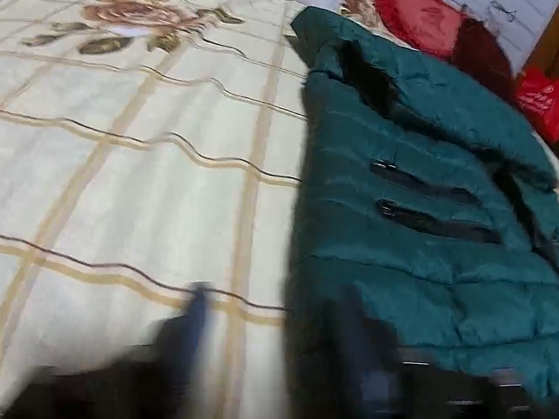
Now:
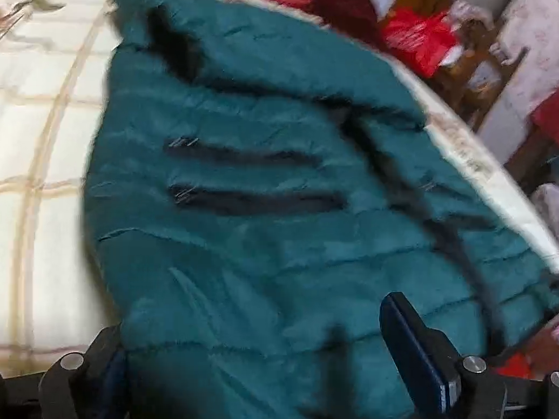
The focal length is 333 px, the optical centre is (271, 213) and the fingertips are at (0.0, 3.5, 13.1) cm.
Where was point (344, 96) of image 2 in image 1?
[500, 150]
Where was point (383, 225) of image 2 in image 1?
[529, 262]
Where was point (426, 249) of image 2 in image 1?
out of view
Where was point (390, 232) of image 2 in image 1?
[535, 269]
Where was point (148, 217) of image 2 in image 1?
[364, 221]
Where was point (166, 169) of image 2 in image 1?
[375, 186]
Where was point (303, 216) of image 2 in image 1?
[473, 243]
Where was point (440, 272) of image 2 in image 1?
out of view
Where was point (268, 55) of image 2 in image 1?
[443, 103]
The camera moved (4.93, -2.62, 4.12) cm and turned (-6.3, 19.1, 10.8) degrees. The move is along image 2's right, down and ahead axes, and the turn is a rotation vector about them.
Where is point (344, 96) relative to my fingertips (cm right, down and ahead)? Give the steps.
Same point in image 1: (500, 150)
Lens distortion: too large to triangulate
Estimated depth ≈ 32.4 cm
Right of the camera ≈ 7.5 cm
Down from the camera ≈ -12.1 cm
Offset = (right, down, depth) - fingertips = (7.5, -12.1, 32.4) - (0.0, 3.5, 13.1) = (7.5, -15.6, 19.3) cm
If I closed now, would that point be between the fingertips? no
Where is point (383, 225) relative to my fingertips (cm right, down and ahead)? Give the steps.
Same point in image 1: (529, 262)
Lens distortion: significant, but it mostly cancels in the depth
With the camera's turn undone = (529, 262) rotated by (6.3, -19.1, -10.8) degrees = (384, 188)
Disparity in y = 188 - 225 = -37 px
Pixels from centre = 188 - 213 = -25 px
Depth = (focal length × move down - pixels from centre × move ahead) / disparity = (333 × (-2.62) - (-25) × 4.12) / (-37) = (-872.46 - (-103)) / (-37) = -769.46 / (-37) = 20.8 cm
Right of the camera ≈ 7.2 cm
Down from the camera ≈ 0.7 cm
Offset = (right, down, depth) - fingertips = (7.2, 0.7, 20.8) - (0.0, 3.5, 13.1) = (7.2, -2.8, 7.7) cm
If I closed now, would that point be between the fingertips? no
